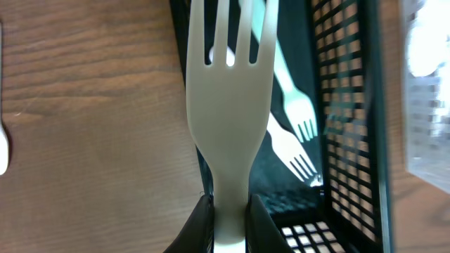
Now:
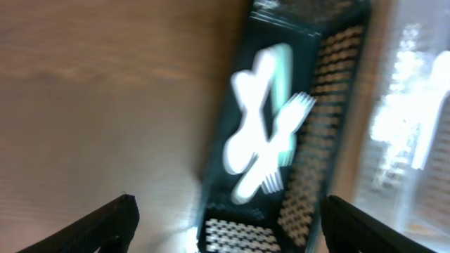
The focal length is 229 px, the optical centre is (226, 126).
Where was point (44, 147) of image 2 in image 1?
[28, 204]
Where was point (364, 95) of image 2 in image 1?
[387, 22]
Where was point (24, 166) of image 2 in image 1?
[17, 229]
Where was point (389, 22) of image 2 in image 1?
out of view
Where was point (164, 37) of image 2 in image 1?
[105, 39]
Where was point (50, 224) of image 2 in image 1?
out of view
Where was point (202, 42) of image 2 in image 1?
[151, 28]
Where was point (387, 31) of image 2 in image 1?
out of view
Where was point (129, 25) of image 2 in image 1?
[61, 40]
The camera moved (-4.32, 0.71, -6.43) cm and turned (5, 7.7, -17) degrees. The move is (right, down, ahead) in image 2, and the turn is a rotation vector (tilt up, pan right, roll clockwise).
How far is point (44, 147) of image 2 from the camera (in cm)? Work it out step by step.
Match in image 1: (28, 204)
Lens distortion: small
Corrected for the turn = (28, 204) rotated by (-5, -7.7, 17) degrees = (-60, 162)
Shift in x = -60 − 44 = -104 px
Pixels from centre = -60 − 226 = -286 px
Depth = (focal length × move right − pixels from centre × move ahead) / shift = (229 × (-4.32) − (-286) × (-6.43)) / (-104) = (-989.28 − 1838.98) / (-104) = -2828.26 / (-104) = 27.2 cm
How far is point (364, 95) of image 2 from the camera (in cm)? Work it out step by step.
Match in image 1: (387, 22)
Lens distortion: small
Corrected for the turn = (387, 22) rotated by (-5, -7.7, 17) degrees = (359, 94)
Shift in x = 359 − 364 = -5 px, too small to triangulate
Estimated depth ≈ 31.8 cm
